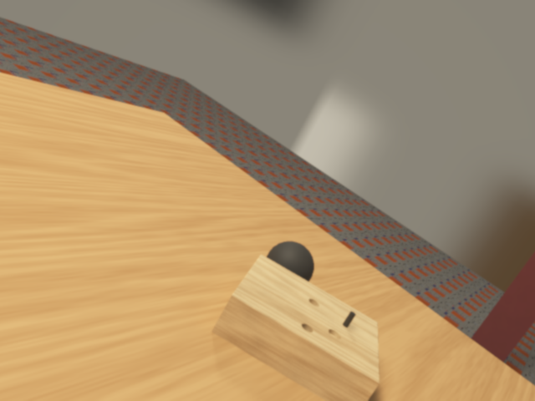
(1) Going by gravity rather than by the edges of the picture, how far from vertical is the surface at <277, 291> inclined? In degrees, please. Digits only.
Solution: 90
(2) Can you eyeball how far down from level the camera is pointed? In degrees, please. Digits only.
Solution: 15
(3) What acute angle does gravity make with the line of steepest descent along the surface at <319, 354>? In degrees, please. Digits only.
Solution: 1
